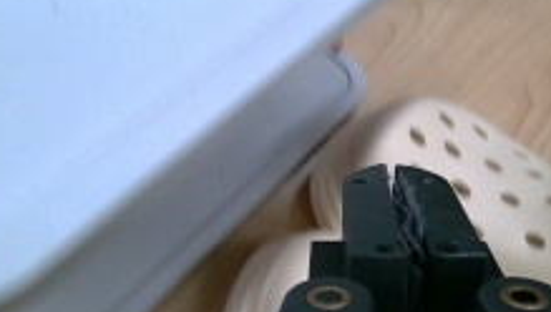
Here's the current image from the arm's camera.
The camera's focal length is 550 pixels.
Along the viewing direction, how far away is the surface at (232,250)? -> 10.8 inches
please estimate depth for the surface at (8,44) -> 4.1 inches
Estimate, in the real 3D scene, the distance from the surface at (61,283) to the surface at (232,250). -> 3.1 inches
Which lies at a shorter distance from the camera: the surface at (81,212) or the surface at (61,283)? -> the surface at (81,212)
i need the depth for the surface at (298,308) -> 2.7 inches
Given 9 inches, is the surface at (315,154) nearer the camera than that? Reply YES or NO. -> NO
Need depth of the surface at (91,139) from the camera. -> 3.8 inches
Length of the straight line joining the surface at (315,154) and the surface at (81,212)? -> 8.9 inches
